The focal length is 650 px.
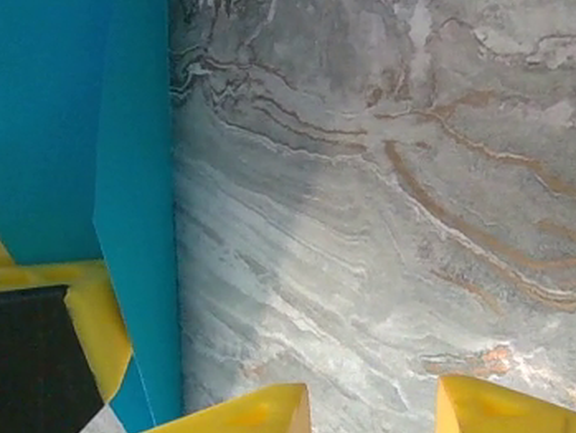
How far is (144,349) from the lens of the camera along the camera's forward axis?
202mm

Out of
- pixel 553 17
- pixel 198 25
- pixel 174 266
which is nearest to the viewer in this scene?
pixel 553 17

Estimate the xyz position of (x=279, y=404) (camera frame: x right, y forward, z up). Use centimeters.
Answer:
(-0.1, 8.4, -2.4)

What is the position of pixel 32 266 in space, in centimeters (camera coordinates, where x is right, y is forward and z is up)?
(-7.1, 19.1, -1.4)

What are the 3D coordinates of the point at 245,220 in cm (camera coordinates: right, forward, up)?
(-1.2, 18.8, -0.1)

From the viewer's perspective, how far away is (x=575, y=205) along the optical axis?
110 mm

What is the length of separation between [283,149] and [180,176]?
54mm

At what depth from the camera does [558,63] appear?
107 millimetres

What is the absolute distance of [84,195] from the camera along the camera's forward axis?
18.9 centimetres

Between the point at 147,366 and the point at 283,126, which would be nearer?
the point at 283,126

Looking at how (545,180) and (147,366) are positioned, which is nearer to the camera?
(545,180)

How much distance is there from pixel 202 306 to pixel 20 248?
56 millimetres

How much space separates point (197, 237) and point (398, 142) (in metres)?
0.091

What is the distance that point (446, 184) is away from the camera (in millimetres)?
131

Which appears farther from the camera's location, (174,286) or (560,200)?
(174,286)

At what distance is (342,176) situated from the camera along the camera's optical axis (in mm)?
154

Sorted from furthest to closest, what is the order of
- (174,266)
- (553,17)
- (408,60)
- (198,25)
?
(174,266) → (198,25) → (408,60) → (553,17)

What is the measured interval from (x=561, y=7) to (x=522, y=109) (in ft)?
0.064

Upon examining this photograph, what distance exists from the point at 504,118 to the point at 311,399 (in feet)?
0.321

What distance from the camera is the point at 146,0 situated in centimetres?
18.8

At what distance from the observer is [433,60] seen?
5.03 inches

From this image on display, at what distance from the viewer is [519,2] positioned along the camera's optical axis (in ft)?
0.363

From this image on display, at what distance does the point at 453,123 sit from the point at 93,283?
107mm
